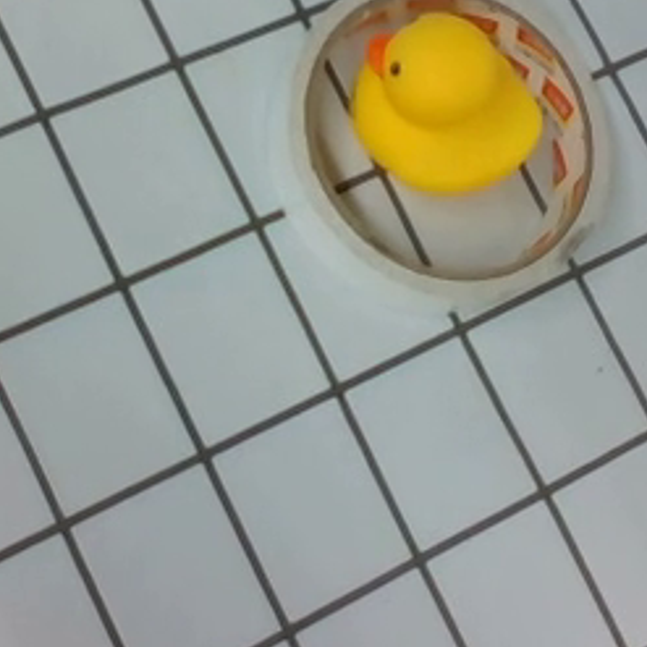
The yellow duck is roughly 1.7 in across.
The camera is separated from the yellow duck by 15.9 in.
